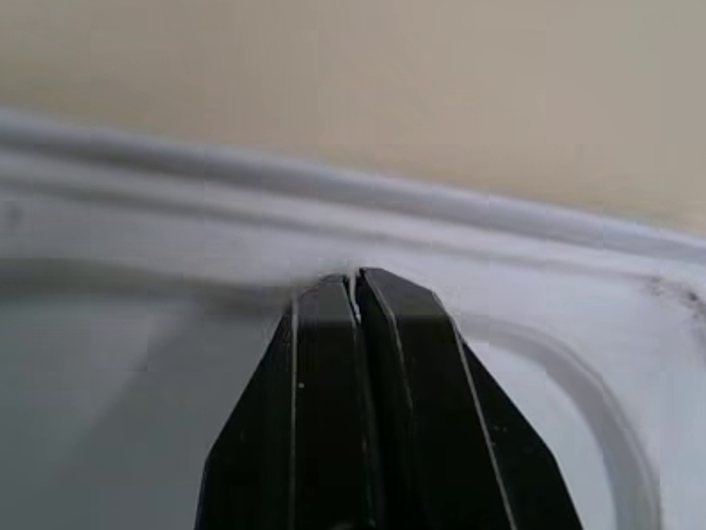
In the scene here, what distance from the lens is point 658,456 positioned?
0.120 m

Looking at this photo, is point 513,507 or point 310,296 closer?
point 513,507

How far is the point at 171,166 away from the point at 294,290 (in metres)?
0.025

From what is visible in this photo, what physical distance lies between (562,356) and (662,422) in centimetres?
2.1

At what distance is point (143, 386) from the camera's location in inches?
3.58

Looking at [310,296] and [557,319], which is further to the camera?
[557,319]

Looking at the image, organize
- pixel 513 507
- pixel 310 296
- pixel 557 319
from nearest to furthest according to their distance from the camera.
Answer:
pixel 513 507, pixel 310 296, pixel 557 319

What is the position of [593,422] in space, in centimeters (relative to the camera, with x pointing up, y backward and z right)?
(-2.5, -11.7, 3.9)

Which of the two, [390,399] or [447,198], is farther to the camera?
[447,198]

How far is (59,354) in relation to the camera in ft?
0.289

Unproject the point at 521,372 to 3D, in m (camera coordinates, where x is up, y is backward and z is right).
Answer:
(-0.017, -0.114, 0.027)

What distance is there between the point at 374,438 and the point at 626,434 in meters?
0.069

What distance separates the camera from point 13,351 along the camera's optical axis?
86mm

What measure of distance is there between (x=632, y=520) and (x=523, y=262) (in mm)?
44

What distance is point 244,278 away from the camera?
0.322 ft

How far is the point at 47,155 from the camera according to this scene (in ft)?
0.299

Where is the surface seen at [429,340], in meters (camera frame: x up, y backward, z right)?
(-0.008, -0.074, 0.008)

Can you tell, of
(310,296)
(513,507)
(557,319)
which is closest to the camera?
(513,507)

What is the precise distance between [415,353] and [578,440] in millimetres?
56

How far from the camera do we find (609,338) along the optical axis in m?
0.121

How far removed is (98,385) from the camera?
3.51 inches

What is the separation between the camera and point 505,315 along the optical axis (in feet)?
0.378
